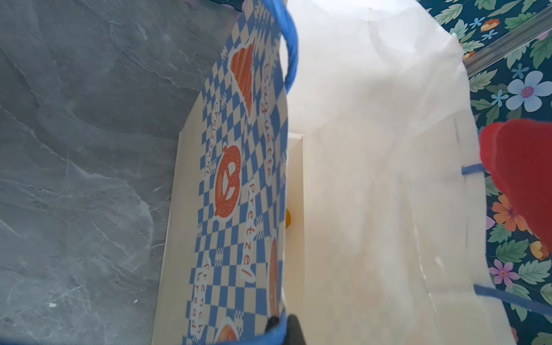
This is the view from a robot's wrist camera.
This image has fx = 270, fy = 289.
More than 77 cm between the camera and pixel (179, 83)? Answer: No.
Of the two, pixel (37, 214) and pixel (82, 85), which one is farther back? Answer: Pixel (82, 85), by depth.
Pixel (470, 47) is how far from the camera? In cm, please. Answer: Pixel (470, 47) sits about 66.0 cm away.
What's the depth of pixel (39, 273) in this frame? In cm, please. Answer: Approximately 26.6 cm.
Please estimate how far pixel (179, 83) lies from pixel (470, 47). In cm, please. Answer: roughly 70.1 cm
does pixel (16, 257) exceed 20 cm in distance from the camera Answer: Yes.
